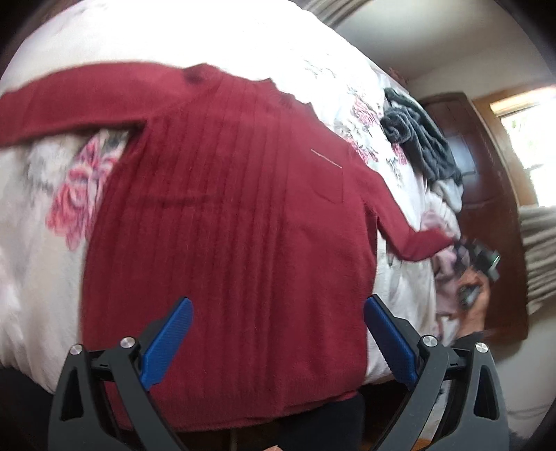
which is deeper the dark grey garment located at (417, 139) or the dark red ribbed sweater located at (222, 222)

dark grey garment

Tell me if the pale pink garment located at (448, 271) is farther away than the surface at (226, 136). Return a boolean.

True

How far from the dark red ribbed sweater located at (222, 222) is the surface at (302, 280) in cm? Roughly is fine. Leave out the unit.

14

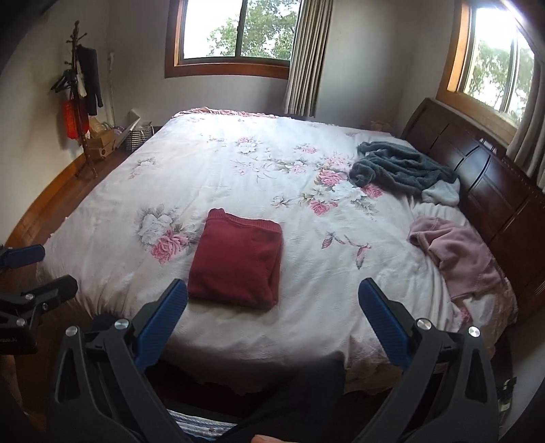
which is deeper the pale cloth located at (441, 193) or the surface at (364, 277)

pale cloth located at (441, 193)

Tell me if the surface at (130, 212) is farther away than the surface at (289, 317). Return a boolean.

True

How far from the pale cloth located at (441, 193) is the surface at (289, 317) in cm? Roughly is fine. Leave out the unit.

99

